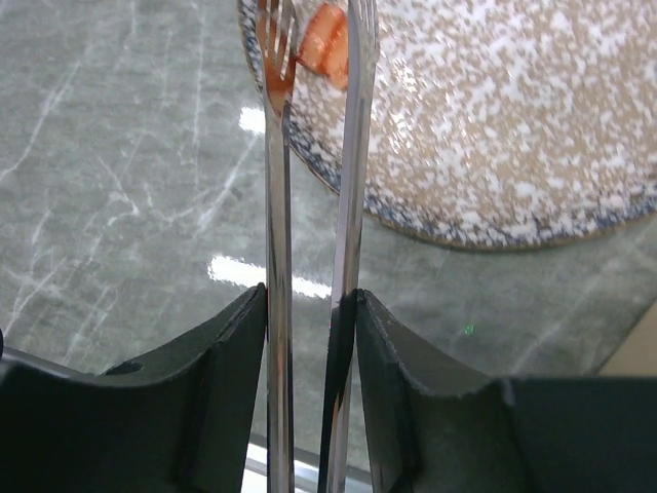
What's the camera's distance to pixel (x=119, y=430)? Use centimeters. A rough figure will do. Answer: Around 5 cm
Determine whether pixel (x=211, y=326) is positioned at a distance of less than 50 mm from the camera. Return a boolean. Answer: False
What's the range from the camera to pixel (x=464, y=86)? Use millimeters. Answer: Around 209 mm
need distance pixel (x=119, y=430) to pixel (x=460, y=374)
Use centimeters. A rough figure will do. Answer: Around 6 cm
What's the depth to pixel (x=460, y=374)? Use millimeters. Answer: Around 74 mm
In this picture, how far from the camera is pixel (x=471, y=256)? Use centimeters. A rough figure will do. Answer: Around 22 cm
